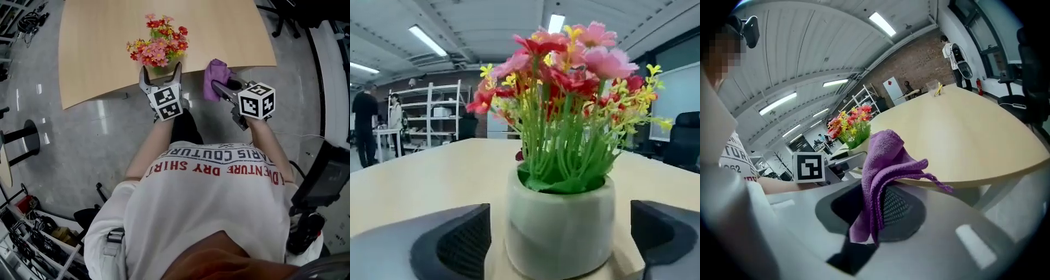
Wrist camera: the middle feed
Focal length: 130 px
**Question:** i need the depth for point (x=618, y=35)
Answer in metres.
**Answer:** 1.882 metres

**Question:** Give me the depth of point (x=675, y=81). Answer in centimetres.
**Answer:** 115.6 centimetres

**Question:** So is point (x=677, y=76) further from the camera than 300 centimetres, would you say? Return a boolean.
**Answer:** false

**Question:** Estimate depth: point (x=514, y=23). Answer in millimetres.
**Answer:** 2277 millimetres

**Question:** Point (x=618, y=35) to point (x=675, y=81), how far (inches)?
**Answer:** 62.3 inches

